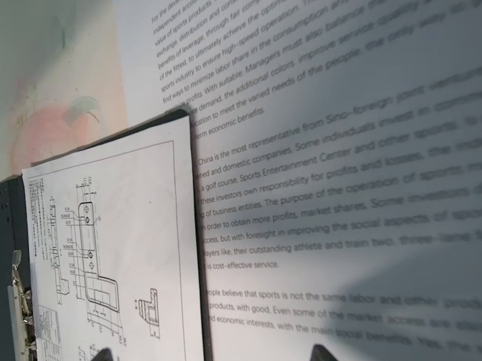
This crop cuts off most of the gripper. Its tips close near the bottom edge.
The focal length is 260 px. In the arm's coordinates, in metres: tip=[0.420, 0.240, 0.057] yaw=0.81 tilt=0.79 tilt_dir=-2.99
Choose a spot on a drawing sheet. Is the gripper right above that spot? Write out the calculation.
Drawing sheet: pixel (109, 198)
Where the gripper would land: (252, 323)
Gap right in the picture ≈ -0.106 m
Gap up in the picture ≈ 0.056 m
Picture right, in the arm's axes = (cos(yaw), sin(yaw)) = (cos(0.81), sin(0.81)) = (0.689, 0.724)
Picture up, in the arm's axes = (-sin(yaw), cos(yaw)) = (-0.724, 0.689)
Move = gap right * picture right + gap up * picture up = -0.106 * (0.689, 0.724) + 0.056 * (-0.724, 0.689) = (-0.114, -0.038) m
New position = tip + move = (0.420, 0.240) + (-0.114, -0.038) = (0.306, 0.202) m
Distance to move = sqrt((-0.114)^2 + (-0.038)^2) = 0.120 m
Lined up (within 0.02 m)? 0.120 >= 0.02, so no
